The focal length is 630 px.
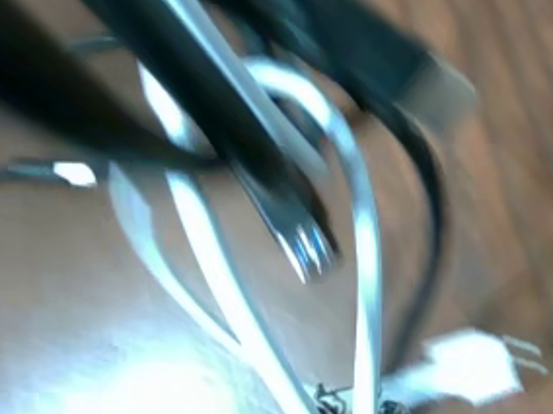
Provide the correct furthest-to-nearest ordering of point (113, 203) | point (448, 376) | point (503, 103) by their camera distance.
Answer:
point (113, 203) > point (503, 103) > point (448, 376)

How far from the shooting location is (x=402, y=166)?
199 millimetres

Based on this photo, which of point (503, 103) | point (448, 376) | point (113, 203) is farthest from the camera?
point (113, 203)

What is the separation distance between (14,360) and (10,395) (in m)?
0.011

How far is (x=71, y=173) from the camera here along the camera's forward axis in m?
0.237

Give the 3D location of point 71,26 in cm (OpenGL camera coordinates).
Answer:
(-7.9, 7.0, -25.9)

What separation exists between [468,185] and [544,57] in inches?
1.95

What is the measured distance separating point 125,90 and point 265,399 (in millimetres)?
124

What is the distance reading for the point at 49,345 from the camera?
0.713ft

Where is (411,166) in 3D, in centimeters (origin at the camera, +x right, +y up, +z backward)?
(4.3, 1.3, -19.8)

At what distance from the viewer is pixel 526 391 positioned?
0.548ft

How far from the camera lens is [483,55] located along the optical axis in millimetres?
203

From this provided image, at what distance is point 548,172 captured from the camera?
0.605 feet

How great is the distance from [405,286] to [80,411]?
11.1 centimetres

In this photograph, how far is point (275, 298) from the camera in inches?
7.81

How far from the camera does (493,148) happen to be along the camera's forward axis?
0.192 metres

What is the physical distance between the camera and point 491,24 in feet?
0.673

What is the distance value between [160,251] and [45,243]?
0.146 ft

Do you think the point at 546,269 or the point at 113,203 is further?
the point at 113,203

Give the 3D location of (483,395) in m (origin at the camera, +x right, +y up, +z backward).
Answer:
(0.059, -0.053, -0.170)

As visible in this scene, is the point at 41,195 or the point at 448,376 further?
the point at 41,195

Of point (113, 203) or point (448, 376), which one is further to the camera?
point (113, 203)

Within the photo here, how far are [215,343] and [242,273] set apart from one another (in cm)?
2.4
